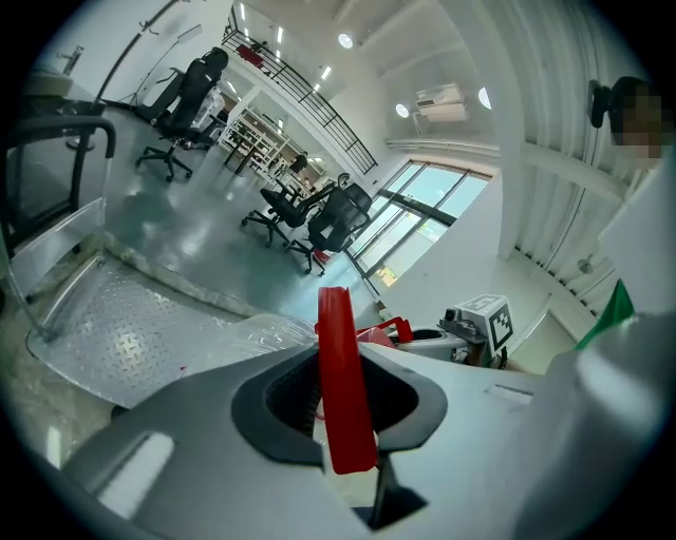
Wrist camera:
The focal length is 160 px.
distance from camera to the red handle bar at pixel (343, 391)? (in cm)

6.7 cm

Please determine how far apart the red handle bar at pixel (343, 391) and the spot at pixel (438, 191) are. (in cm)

529.5 cm

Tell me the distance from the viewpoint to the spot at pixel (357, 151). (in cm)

533.1 cm

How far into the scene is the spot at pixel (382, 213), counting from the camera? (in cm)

504.2 cm

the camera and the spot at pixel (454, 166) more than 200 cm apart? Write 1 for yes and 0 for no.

1

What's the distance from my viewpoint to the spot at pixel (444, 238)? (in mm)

2945 mm

